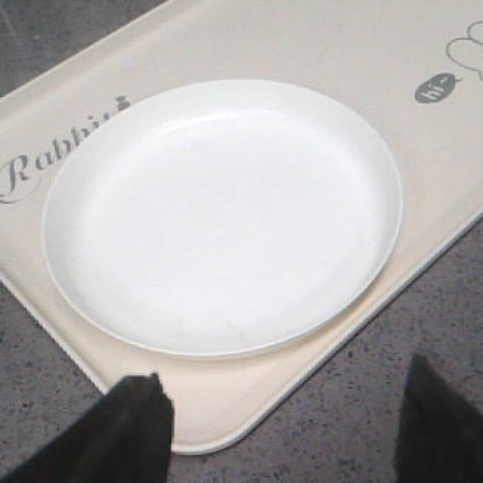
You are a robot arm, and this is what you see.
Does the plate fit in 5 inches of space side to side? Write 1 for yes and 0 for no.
0
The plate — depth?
15.1 inches
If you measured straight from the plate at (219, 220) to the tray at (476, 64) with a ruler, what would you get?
7.7 inches
